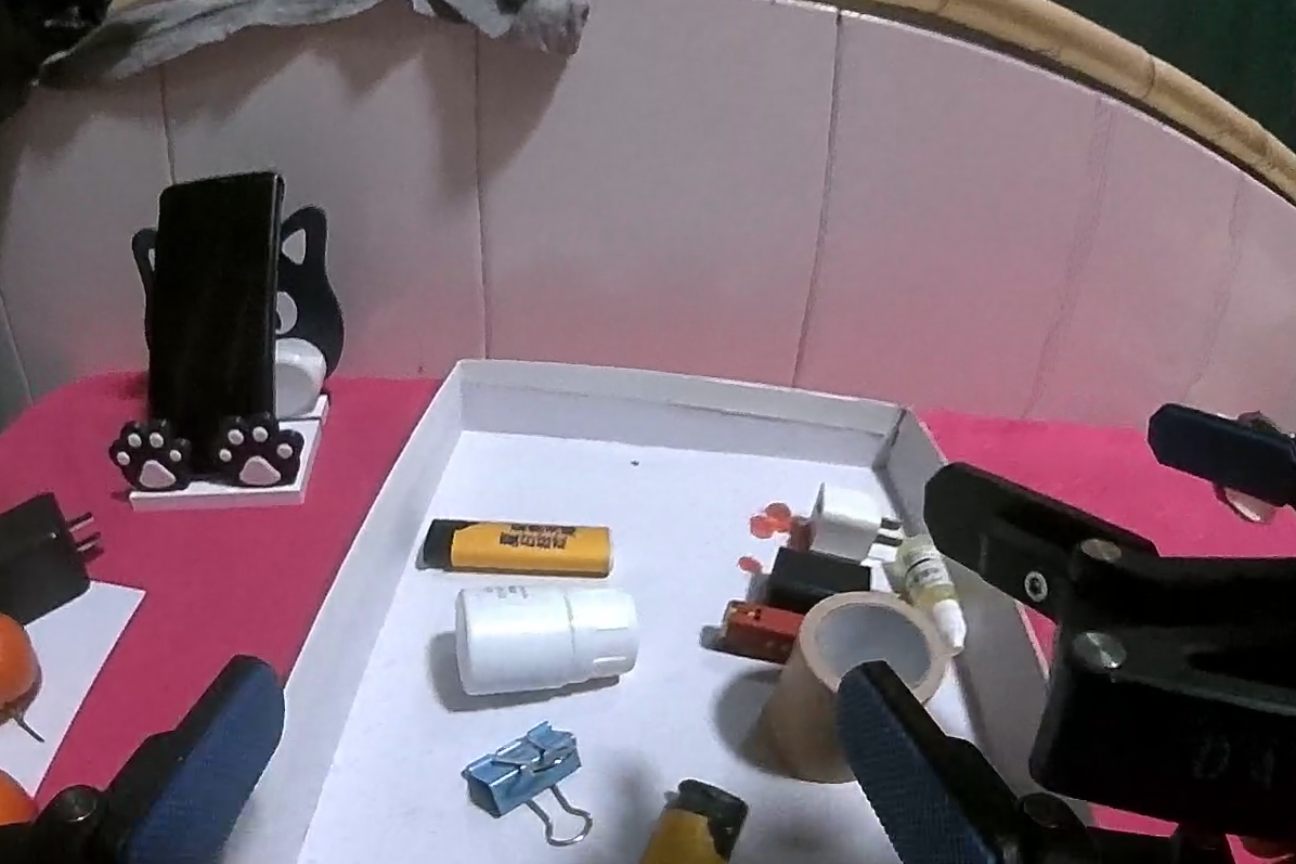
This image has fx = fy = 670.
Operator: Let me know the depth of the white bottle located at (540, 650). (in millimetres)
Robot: Approximately 209 millimetres.
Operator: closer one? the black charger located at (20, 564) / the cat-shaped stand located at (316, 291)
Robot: The black charger is closer to the camera.
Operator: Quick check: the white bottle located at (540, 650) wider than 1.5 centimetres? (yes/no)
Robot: yes
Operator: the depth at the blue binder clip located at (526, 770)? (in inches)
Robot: Around 7.6 inches.
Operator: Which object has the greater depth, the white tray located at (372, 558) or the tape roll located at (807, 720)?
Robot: I'd go with the white tray.
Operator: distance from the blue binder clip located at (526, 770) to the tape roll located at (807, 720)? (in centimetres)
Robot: Looks like 8.9 centimetres.
